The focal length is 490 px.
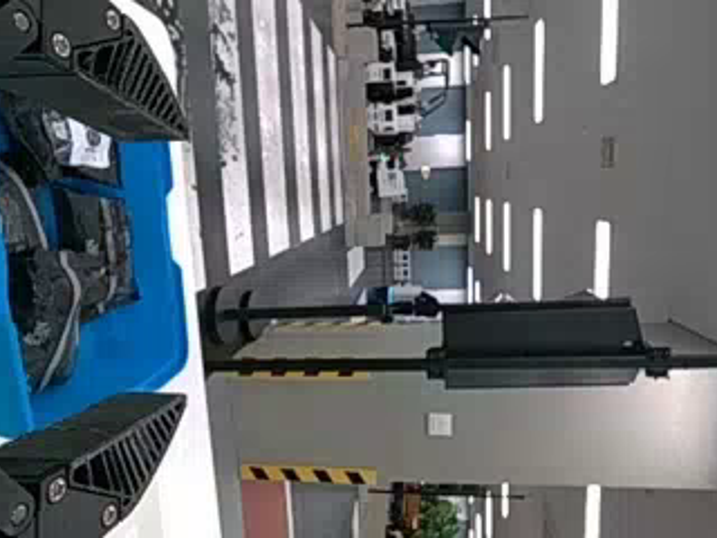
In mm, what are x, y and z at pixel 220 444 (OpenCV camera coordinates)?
(-733, 937, 2575)

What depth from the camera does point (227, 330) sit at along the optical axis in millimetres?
2693

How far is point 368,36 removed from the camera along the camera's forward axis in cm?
675.9

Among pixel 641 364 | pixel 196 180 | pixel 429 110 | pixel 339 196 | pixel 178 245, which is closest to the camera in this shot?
pixel 178 245

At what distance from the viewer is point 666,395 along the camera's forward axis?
95.92 inches

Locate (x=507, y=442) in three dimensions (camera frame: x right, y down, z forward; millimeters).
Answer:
(795, 928, 2581)

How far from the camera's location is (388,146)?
9.81 metres

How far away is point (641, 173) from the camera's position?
3560 mm

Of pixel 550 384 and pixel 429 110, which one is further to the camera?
pixel 429 110

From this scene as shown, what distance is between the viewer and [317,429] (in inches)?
106.46

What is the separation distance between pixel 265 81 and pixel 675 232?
9.716ft

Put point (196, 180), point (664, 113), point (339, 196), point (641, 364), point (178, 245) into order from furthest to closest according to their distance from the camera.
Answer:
point (339, 196) > point (664, 113) > point (196, 180) > point (641, 364) > point (178, 245)

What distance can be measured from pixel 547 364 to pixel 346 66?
6.26 m

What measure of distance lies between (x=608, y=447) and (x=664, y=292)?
1309 mm

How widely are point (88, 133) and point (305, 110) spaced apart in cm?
445.7

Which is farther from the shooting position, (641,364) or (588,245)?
(588,245)

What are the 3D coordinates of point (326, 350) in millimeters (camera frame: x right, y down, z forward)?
(-188, 474, 2816)

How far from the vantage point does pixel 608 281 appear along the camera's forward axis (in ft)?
13.79

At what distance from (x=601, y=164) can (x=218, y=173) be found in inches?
135.60

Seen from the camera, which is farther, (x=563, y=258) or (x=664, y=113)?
(x=563, y=258)

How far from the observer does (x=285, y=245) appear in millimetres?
3962

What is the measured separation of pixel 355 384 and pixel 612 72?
3.42 meters

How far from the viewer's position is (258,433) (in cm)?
274.9
